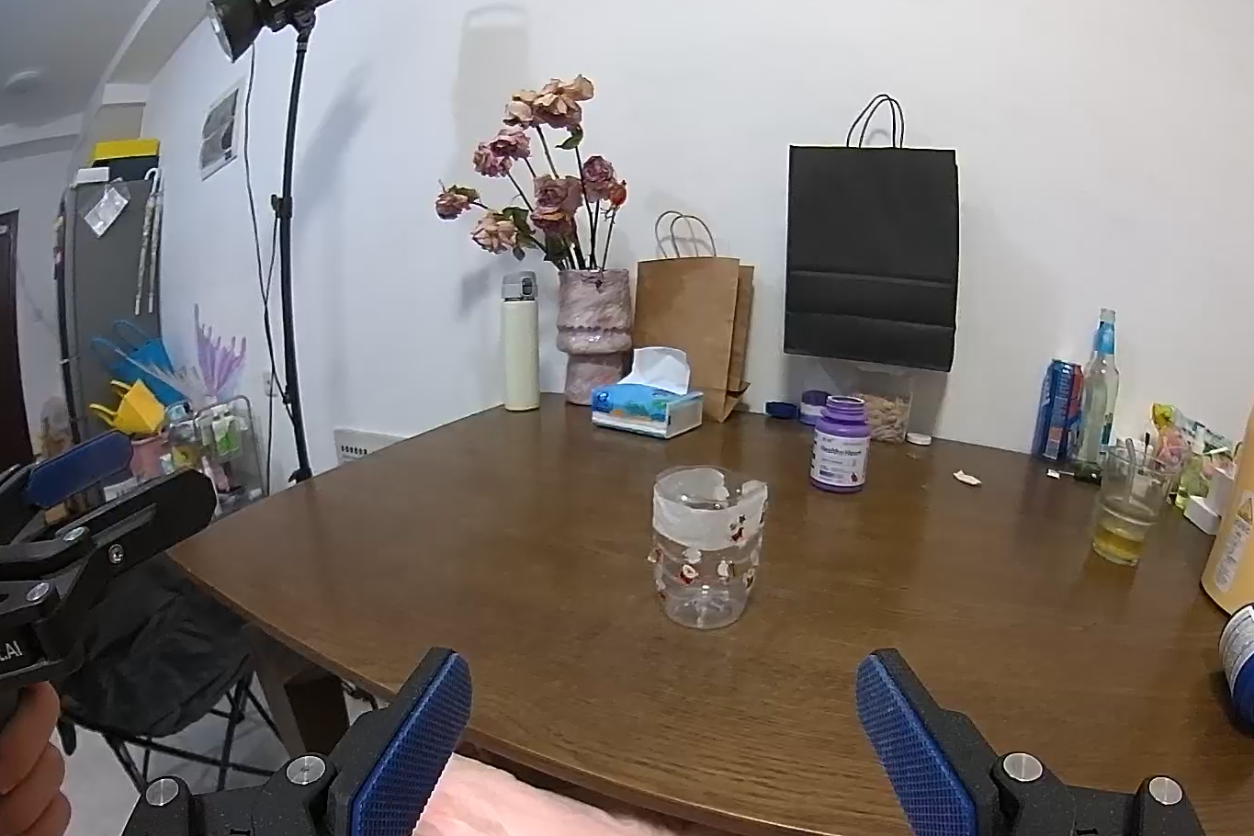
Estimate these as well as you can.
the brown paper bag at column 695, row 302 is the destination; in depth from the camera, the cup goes farther
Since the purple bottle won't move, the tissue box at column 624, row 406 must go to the right in the image to meet it.
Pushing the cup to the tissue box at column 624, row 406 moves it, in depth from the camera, farther
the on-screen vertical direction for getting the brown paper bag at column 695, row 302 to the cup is down
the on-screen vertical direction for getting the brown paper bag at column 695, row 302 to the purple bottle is down
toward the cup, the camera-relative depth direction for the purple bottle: closer
